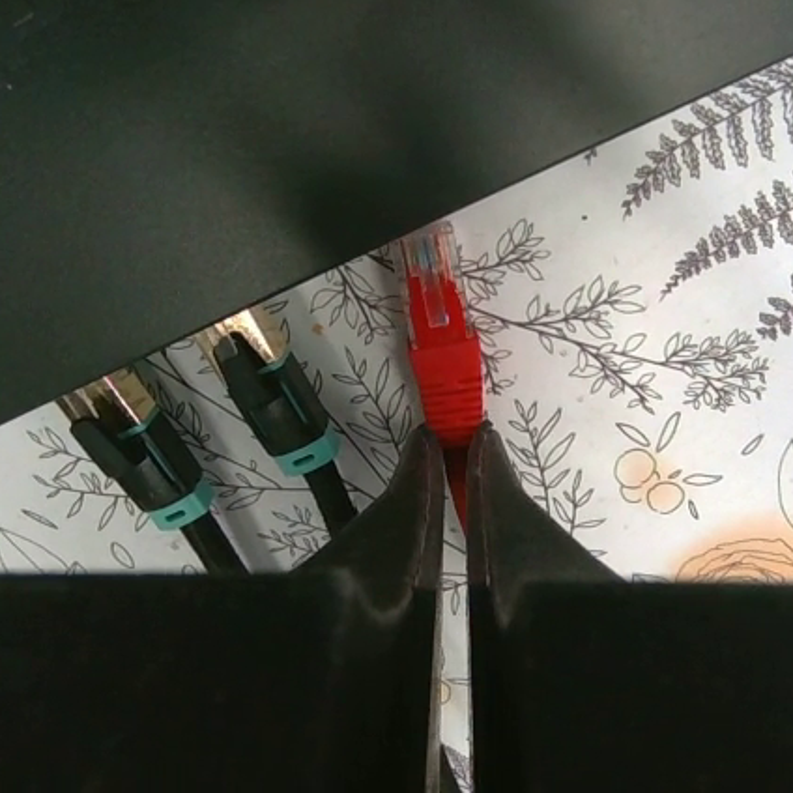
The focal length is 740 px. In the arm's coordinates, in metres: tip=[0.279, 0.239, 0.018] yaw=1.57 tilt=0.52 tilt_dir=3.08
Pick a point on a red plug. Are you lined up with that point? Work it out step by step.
Red plug: at (442, 343)
Going straight down, the gripper lands at: (459, 436)
Error right in the image ≈ -0.004 m
Error up in the image ≈ 0.024 m
Image right, in the arm's axes = (cos(yaw), sin(yaw)) = (cos(1.57), sin(1.57)) = (0.001, 1.000)
Image up, in the arm's axes = (-sin(yaw), cos(yaw)) = (-1.000, 0.001)
Move = error right × image right + error up × image up = -0.004 × (0.001, 1.000) + 0.024 × (-1.000, 0.001) = (-0.024, -0.004) m
New position = tip + move = (0.279, 0.239) + (-0.024, -0.004) = (0.255, 0.235) m
Length of the move = √((-0.024)² + (-0.004)²) = 0.024 m
Lined up (within 0.02 m)? 0.024 ≥ 0.02, so no
